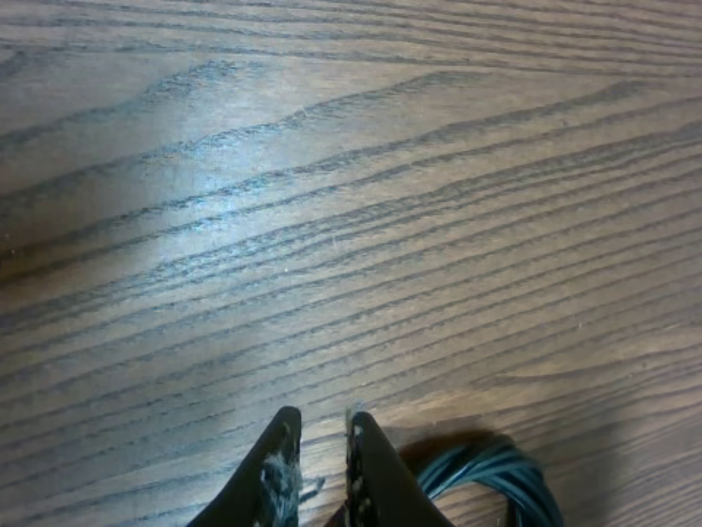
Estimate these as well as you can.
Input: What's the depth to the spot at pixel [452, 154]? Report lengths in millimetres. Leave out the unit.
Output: 178
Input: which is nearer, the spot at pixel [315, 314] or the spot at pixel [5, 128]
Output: spot at pixel [5, 128]
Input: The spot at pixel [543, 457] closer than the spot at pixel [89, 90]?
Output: no
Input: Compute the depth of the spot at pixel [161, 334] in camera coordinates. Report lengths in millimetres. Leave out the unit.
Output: 138
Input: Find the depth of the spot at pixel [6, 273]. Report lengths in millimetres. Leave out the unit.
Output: 120
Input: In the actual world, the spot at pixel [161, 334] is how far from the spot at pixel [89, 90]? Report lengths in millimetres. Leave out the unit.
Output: 71
